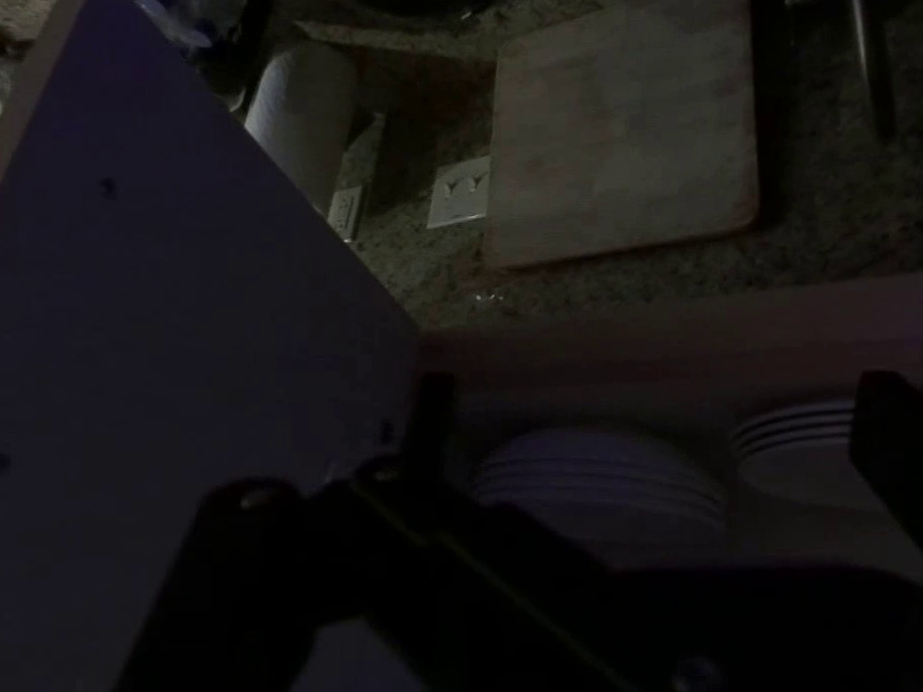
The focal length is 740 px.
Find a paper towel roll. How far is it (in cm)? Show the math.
Pixel: (304, 100)
Edge pixels: (250, 108), (347, 135)
Apparent size = √((347 - 250)² + (135 - 108)²) = 101 px
Physical size ≈ 14.7 cm
Depth = focal length × physical size / apparent size = 740 × 14.7 / 101 = 107.7 cm
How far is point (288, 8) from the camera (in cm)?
107.5
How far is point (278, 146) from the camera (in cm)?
107.6
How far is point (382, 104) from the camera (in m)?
1.245
